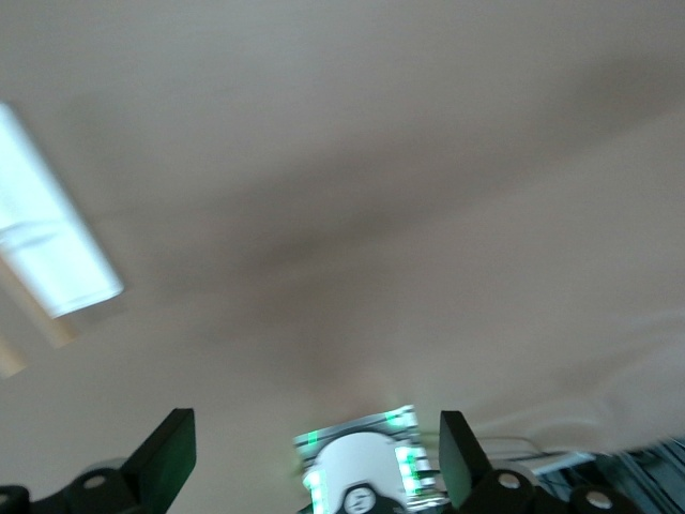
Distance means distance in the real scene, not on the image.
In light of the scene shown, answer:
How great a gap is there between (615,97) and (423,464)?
63.0cm

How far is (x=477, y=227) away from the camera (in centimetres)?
55.5

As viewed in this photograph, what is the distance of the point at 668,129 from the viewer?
531mm

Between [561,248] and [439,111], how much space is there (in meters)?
0.271

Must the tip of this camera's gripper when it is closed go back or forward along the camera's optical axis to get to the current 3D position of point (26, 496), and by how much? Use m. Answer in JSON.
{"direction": "back", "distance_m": 0.066}

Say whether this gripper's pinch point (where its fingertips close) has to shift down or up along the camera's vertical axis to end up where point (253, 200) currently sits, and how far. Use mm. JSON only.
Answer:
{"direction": "up", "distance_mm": 136}

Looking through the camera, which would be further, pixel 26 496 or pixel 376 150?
pixel 376 150

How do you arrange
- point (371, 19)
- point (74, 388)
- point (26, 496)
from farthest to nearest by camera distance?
point (74, 388), point (371, 19), point (26, 496)

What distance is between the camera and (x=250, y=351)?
23.24 inches

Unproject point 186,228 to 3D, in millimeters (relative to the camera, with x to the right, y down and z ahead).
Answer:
(-194, -40, 505)

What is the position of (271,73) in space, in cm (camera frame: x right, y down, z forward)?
(-8.0, -20.3, 44.6)

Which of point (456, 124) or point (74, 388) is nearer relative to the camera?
point (456, 124)

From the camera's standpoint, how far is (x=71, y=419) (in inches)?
23.59

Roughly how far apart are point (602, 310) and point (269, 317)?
51.0 centimetres

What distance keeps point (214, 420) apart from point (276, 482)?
175 millimetres

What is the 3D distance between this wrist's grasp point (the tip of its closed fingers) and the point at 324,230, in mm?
380

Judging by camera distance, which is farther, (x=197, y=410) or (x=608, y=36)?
(x=197, y=410)

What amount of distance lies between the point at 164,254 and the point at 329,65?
29.8cm

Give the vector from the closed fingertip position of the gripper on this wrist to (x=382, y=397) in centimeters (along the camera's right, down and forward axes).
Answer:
(6.9, 15.4, 49.4)

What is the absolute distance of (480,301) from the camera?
605mm

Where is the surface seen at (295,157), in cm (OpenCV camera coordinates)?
(-5.9, -12.2, 48.7)

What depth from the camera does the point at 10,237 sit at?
474 millimetres

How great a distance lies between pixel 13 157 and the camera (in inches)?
17.39

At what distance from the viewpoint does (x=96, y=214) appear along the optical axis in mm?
484

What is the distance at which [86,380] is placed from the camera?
576 millimetres

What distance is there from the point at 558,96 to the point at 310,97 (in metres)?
0.298

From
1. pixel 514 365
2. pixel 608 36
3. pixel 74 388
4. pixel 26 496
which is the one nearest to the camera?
pixel 26 496
